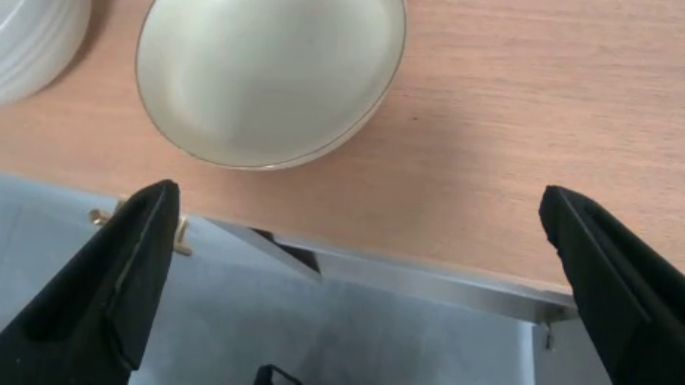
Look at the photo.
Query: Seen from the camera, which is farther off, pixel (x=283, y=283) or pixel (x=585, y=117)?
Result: pixel (x=283, y=283)
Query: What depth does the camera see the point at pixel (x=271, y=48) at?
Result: 24.7 cm
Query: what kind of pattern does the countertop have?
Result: fine wood grain
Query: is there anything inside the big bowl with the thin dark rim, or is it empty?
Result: it looks empty.
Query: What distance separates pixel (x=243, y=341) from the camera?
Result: 100.1 cm
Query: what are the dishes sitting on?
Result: they're on a light brown wood-look surface.
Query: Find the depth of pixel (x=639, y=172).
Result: 19.9 cm
